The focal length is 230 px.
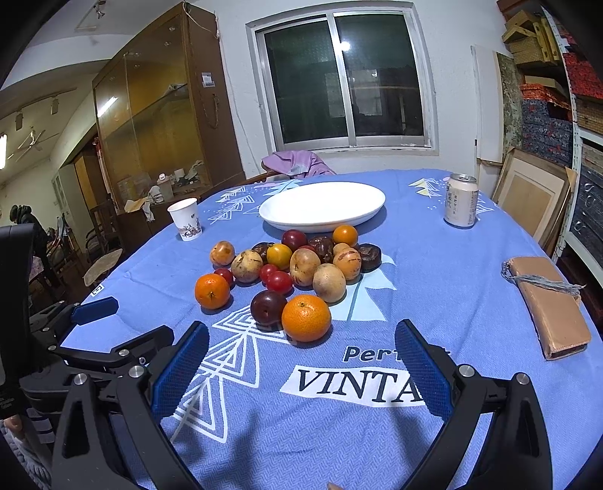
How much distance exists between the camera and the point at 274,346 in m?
0.222

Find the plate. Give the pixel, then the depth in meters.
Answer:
(322,205), 0.508 meters

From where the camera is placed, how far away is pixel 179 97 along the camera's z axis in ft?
3.341

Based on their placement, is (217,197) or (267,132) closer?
(217,197)

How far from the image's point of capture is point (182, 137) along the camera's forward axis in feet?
3.868

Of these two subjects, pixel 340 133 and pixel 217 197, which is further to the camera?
pixel 340 133

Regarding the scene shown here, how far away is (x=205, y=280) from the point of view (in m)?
0.269

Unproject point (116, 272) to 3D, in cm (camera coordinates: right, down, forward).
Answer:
(-42.5, 3.4, 40.1)

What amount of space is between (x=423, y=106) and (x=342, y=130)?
611mm

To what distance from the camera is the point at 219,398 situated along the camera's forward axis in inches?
6.66

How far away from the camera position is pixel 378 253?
29.7 cm

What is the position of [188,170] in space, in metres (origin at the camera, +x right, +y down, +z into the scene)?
(-0.770, -0.579, 1.347)

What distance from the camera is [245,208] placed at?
61.4 cm

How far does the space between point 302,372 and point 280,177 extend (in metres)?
1.309

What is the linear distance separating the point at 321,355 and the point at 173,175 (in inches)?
71.64

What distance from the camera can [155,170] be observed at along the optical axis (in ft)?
4.550

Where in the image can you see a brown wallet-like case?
[550, 305]

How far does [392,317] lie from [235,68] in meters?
1.790

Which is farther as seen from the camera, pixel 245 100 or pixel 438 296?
pixel 245 100
